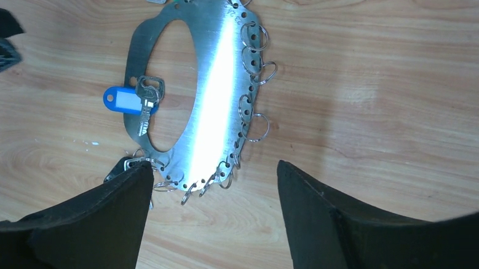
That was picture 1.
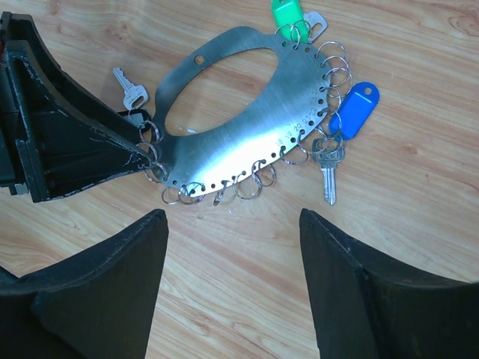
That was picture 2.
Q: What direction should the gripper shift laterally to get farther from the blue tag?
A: left
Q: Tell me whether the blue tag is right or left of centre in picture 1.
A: left
